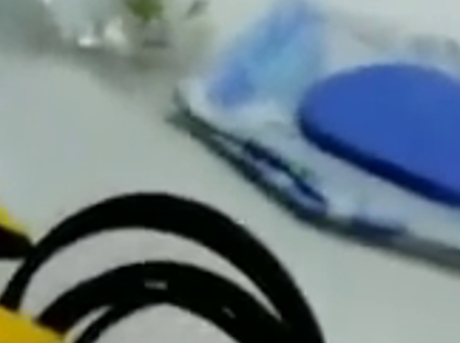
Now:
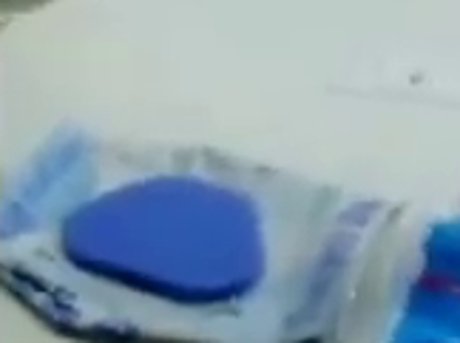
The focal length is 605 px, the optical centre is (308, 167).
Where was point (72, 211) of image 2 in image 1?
[307, 86]
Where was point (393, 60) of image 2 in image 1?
out of view
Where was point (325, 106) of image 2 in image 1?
out of view
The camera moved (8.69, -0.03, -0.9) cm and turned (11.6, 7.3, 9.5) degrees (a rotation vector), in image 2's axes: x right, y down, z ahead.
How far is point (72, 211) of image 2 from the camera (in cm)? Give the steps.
Same point in image 1: (307, 86)
Lens distortion: too large to triangulate
Depth by eye ≈ 31.1 cm
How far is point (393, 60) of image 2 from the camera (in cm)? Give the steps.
Same point in image 1: out of view, so can't triangulate
Depth by eye ≈ 46.5 cm
